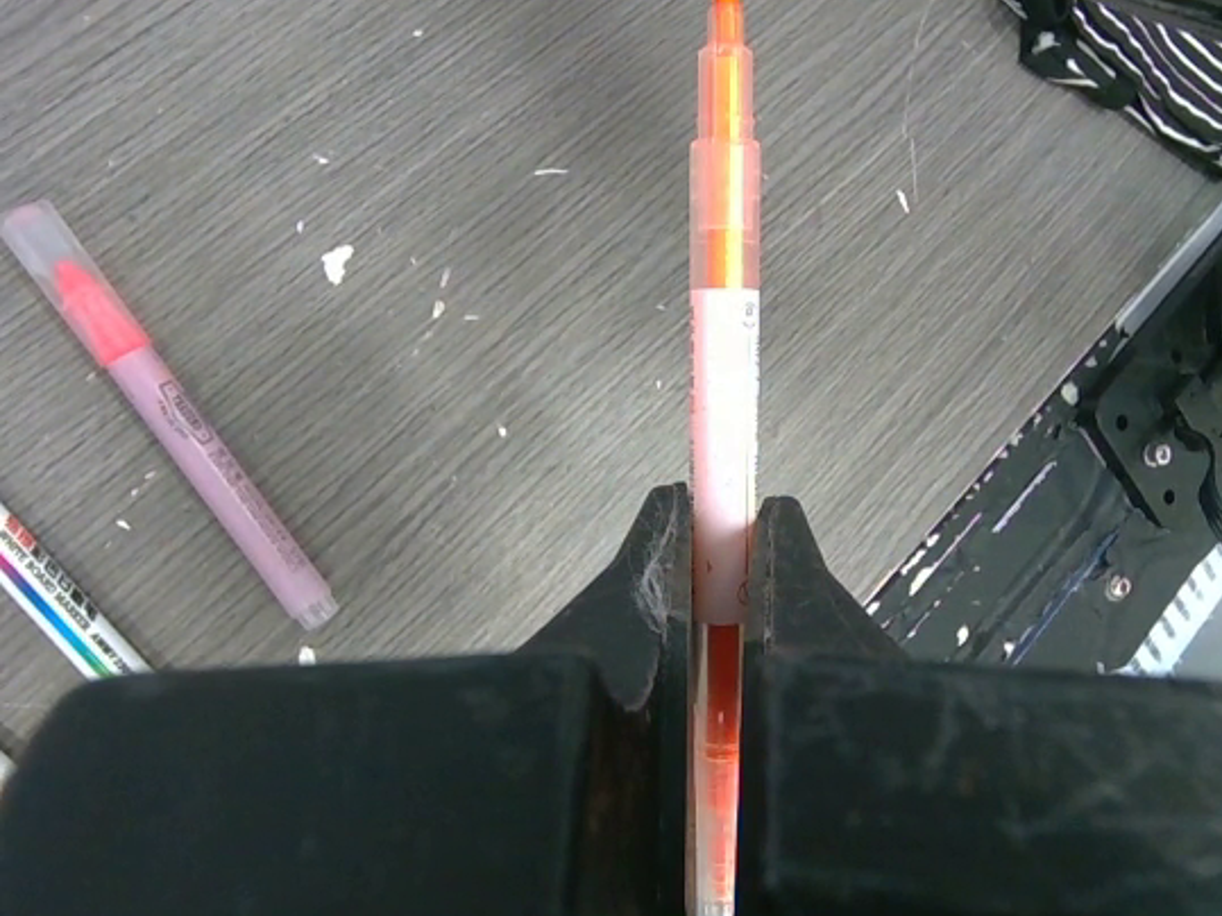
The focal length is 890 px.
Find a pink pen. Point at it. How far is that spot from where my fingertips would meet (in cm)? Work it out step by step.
Where the fingertips would meet: at (713, 506), depth ≈ 14.9 cm
Pink pen: at (37, 236), depth ≈ 20.0 cm
Ahead = object depth - fingertip depth = 20.0 - 14.9 = 5.1 cm
Right of the fingertips ≈ -15.5 cm
Down from the fingertips ≈ -5.5 cm
Total distance = √(ahead² + right² + down²) = √(5.1² + (-15.5)² + (-5.5)²) = 17.2 cm
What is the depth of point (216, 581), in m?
0.224
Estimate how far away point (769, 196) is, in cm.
28.9
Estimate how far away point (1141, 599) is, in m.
0.357
